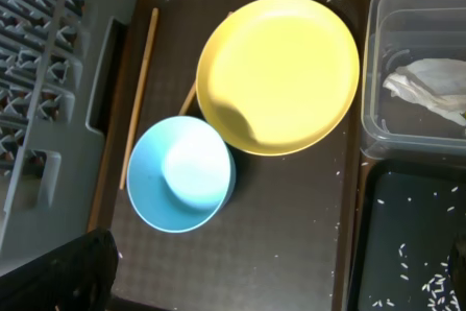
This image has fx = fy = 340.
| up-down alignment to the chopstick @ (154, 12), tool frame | Up: 3.4 cm |
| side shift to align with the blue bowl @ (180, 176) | Left: 11.6 cm |
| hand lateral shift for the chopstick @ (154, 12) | Left: 16.8 cm |
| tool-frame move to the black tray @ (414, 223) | Right: 13.2 cm, down: 14.5 cm, forward: 19.3 cm |
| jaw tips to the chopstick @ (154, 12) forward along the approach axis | 40.3 cm |
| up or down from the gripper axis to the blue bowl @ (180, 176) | Down |
